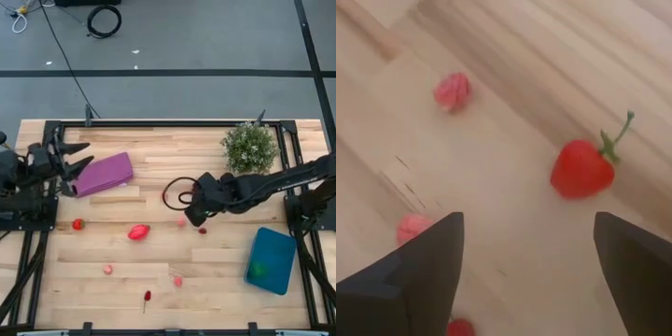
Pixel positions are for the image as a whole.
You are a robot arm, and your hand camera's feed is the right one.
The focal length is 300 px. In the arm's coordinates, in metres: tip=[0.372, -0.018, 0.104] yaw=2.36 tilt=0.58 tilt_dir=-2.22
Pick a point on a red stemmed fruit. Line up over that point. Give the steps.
Red stemmed fruit: pixel (583, 168)
Going straight down, the gripper lands at: (534, 228)
Gap right in the picture ≈ 0.034 m
Gap up in the picture ≈ 0.038 m
Picture right, in the arm's axes = (cos(yaw), sin(yaw)) = (cos(2.36), sin(2.36)) = (-0.710, 0.704)
Picture up, in the arm's axes = (-sin(yaw), cos(yaw)) = (-0.704, -0.710)
Move = gap right * picture right + gap up * picture up = 0.034 * (-0.710, 0.704) + 0.038 * (-0.704, -0.710) = (-0.051, -0.003) m
New position = tip + move = (0.372, -0.018) + (-0.051, -0.003) = (0.321, -0.021) m
Distance to move = sqrt((-0.051)^2 + (-0.003)^2) = 0.051 m
Lined up before moving (within 0.02 m)? 0.051 >= 0.02, so no
